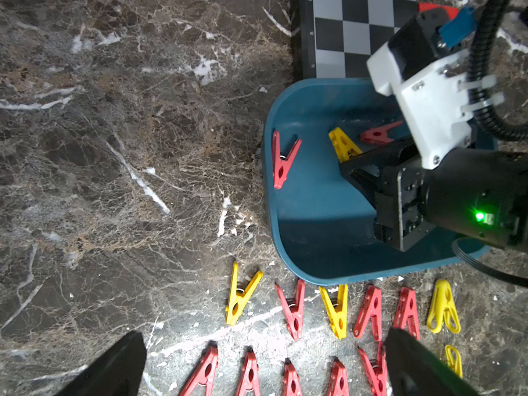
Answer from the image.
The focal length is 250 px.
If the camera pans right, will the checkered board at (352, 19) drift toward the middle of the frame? yes
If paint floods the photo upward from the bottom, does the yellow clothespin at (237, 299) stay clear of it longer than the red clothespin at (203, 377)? yes
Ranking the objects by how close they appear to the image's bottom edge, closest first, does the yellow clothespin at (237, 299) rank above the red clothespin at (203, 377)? no
